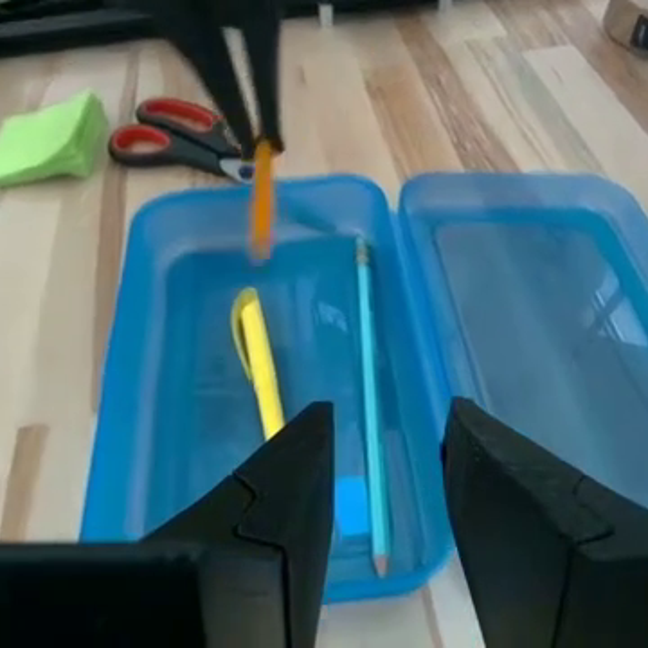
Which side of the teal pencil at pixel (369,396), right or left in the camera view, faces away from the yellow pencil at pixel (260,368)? right
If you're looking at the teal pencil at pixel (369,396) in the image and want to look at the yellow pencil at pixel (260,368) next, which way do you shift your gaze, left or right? left
